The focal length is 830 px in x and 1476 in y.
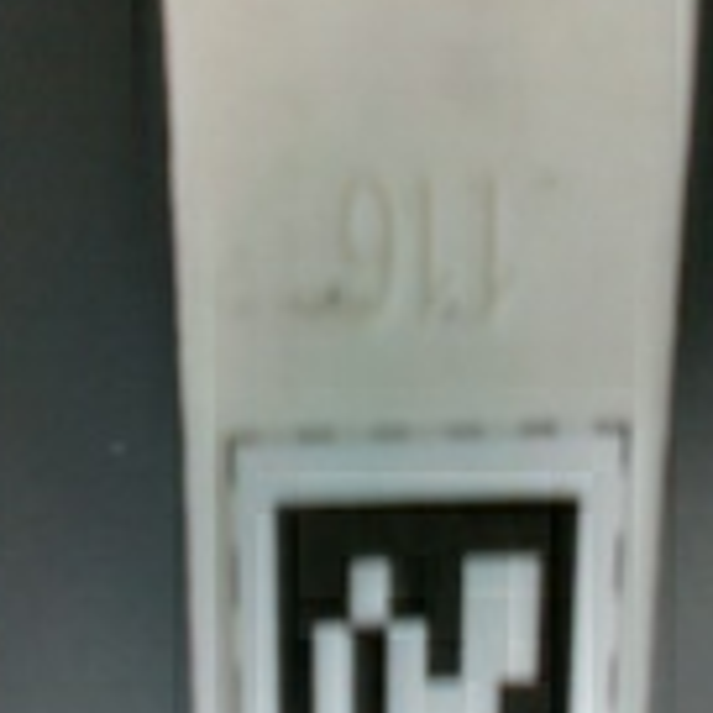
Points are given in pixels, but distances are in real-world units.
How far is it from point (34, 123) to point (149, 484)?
2.9cm

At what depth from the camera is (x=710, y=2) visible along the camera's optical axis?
101mm

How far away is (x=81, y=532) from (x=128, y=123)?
0.03 metres

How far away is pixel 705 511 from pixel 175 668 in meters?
0.07

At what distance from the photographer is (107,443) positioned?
107 millimetres

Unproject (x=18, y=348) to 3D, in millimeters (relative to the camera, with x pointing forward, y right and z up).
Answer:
(105, -43, 1)

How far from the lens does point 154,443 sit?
10.8 cm

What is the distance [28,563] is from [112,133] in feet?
0.11

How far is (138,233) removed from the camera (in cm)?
10.3

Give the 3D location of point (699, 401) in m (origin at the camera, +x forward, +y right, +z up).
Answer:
(0.109, 0.045, -0.003)

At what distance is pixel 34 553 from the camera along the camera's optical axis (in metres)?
0.11

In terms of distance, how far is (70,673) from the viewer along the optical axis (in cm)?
11.3

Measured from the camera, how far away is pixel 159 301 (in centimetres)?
10.5

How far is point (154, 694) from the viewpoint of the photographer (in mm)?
113

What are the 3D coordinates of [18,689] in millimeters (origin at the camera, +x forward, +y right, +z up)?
(113, -46, -26)

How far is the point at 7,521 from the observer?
0.11 metres
